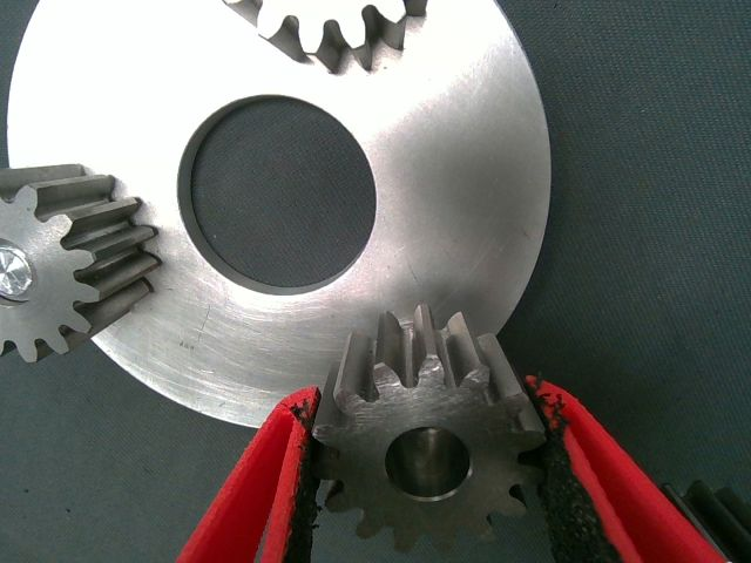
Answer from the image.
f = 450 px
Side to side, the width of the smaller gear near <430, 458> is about 0.038 m.
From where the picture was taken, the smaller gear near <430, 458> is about 0.084 m away.
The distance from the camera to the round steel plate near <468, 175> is 0.111 m.
